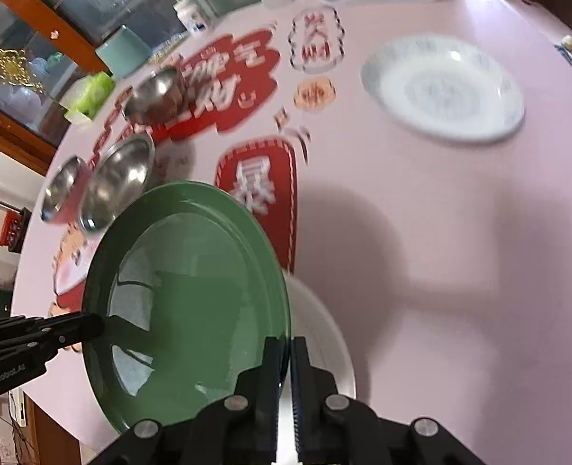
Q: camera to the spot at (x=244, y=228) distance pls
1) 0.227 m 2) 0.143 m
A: 2
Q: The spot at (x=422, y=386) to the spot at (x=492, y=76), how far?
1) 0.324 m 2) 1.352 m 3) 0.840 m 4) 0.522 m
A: 1
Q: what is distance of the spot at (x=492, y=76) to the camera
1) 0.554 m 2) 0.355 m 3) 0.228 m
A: 3
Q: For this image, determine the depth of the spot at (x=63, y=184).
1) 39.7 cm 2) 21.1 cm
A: 1
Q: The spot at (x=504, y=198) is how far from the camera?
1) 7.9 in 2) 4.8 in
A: 1
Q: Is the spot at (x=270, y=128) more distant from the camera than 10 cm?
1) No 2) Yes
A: 2
